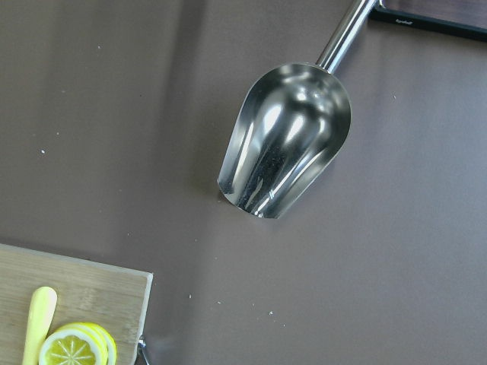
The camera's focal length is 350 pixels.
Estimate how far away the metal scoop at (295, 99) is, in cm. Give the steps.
True size ≈ 9.1 cm
Edge pixels: (254, 83), (350, 122)
Apparent size = √((350 − 254)² + (122 − 83)²) = 104 px
Depth = focal length × true size / apparent size = 350 × 9.1 / 104 = 30.6 cm
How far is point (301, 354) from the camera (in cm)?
34.4
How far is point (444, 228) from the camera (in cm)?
34.6
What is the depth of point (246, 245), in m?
0.348
